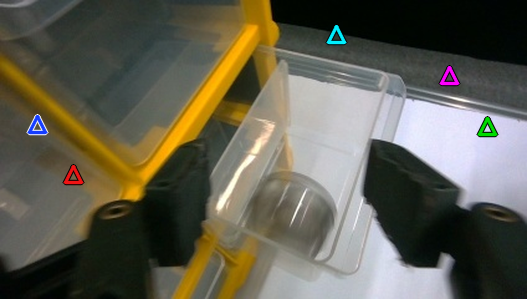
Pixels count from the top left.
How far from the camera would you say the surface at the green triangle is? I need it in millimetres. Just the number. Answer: 354
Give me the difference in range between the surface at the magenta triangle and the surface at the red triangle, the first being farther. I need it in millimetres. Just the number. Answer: 1001
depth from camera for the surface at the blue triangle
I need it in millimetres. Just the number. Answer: 82
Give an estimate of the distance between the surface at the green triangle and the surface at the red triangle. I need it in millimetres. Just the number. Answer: 450
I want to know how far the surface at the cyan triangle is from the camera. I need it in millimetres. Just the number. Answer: 1310
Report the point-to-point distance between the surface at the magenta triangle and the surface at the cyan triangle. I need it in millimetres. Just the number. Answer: 527
